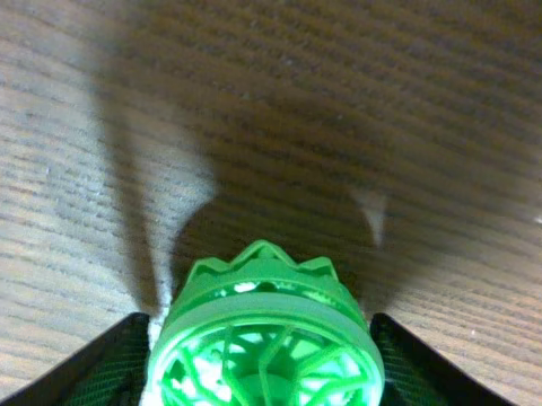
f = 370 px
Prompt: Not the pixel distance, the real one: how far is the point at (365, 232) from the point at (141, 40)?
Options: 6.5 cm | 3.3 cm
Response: 6.5 cm

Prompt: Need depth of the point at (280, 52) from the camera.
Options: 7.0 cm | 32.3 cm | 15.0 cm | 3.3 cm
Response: 7.0 cm

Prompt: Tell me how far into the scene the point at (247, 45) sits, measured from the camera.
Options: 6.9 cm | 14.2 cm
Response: 6.9 cm

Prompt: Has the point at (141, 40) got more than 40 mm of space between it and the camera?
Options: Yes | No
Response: Yes

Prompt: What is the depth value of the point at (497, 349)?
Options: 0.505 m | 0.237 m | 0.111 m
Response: 0.111 m

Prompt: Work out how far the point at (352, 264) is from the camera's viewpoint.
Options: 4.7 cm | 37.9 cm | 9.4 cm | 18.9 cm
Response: 9.4 cm

